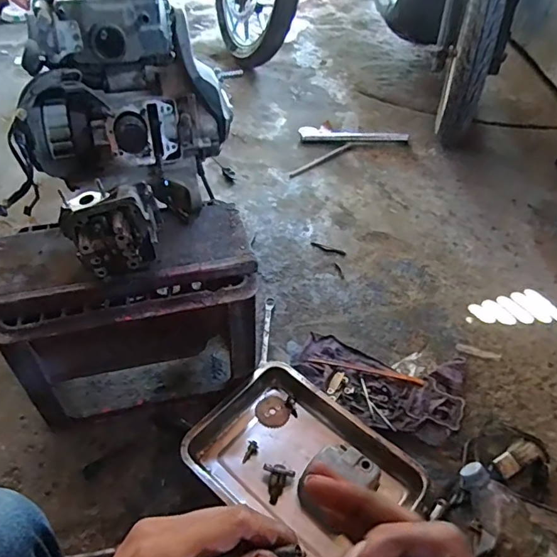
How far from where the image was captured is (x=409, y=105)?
5.614 ft

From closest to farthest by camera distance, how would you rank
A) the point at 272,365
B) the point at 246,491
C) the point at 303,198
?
the point at 246,491
the point at 272,365
the point at 303,198

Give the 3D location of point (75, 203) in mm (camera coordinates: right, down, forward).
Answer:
(-277, -102, 631)

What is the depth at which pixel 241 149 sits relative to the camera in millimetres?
1510

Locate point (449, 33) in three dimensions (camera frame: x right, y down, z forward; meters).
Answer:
(0.484, -0.699, 1.457)

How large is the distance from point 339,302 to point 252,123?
78.9cm

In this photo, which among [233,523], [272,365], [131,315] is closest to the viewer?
[233,523]

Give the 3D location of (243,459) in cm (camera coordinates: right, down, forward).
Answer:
(-6.2, 31.6, 81.5)

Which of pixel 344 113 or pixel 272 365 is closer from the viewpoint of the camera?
pixel 272 365

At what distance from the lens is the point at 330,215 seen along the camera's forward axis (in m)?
1.311

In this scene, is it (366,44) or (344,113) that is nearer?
(344,113)

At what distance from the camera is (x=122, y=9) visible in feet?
2.515

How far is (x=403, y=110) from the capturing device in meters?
1.701

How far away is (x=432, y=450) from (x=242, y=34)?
161.1 cm

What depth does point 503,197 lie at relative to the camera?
1406mm

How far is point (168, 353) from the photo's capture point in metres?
0.800

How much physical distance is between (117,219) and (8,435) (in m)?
0.507

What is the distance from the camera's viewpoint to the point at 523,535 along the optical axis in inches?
26.99

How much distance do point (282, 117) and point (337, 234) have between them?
574 mm

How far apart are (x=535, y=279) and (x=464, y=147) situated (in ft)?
1.706

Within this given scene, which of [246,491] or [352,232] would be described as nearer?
[246,491]

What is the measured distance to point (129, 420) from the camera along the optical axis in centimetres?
85.4

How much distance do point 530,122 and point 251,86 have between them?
963mm
